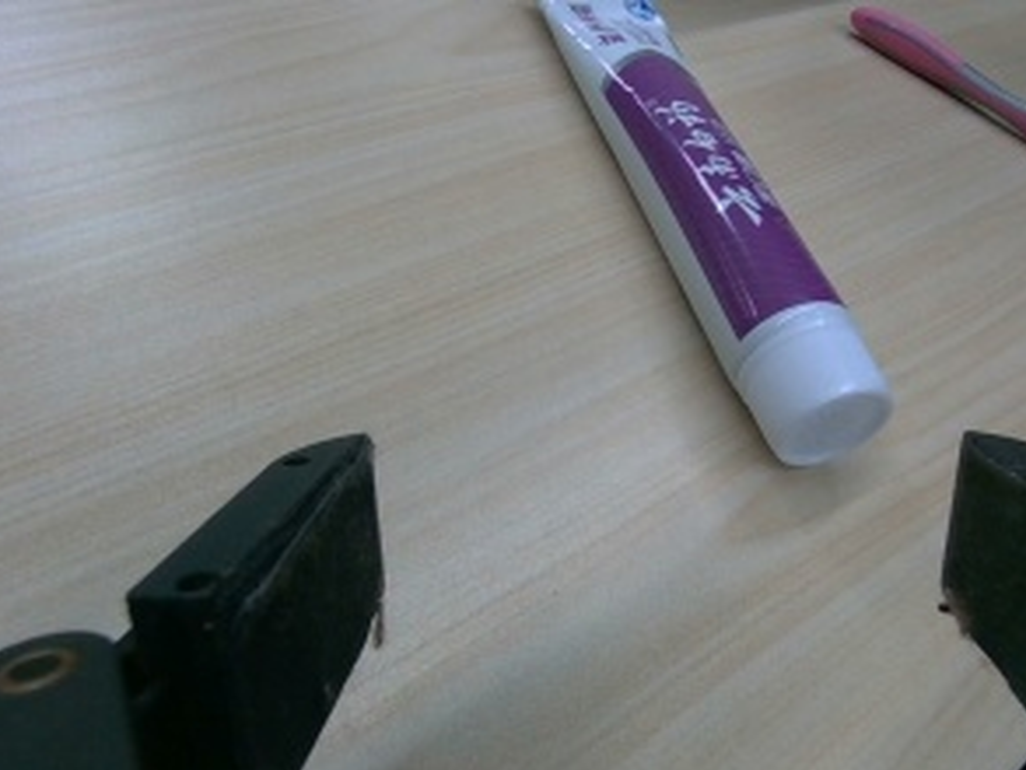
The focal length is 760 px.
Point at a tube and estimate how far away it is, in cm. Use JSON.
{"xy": [800, 365], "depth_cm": 15.5}
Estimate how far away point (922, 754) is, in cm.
14.1
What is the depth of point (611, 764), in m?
0.129
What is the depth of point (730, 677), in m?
0.143
